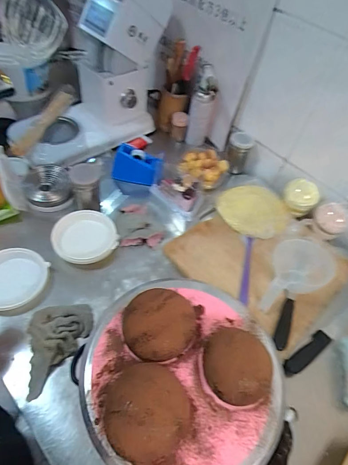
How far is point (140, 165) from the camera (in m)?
0.796
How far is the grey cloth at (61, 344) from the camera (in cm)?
55.7
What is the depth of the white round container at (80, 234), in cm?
69.9
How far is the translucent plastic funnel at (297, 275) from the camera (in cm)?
65.8
